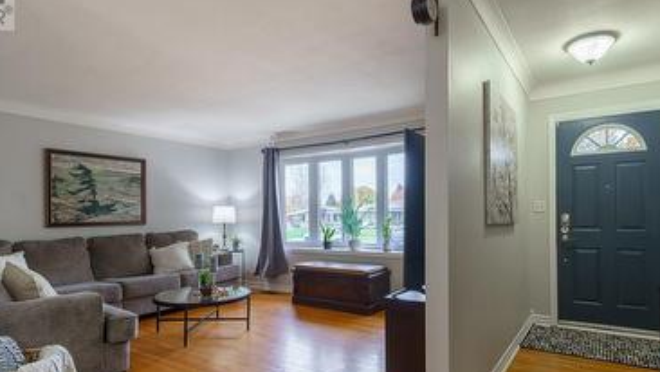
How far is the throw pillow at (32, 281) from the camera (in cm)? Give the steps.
Endpoints: (2, 275), (57, 294)
Actual size ≈ 39.6 cm
Apparent size = sqrt((57 - 2)^2 + (294 - 275)^2) = 58 px
Focal length ≈ 380 px
Distance from the camera = focal length * actual size / apparent size = 380 * 39.6 / 58 = 259.4 cm
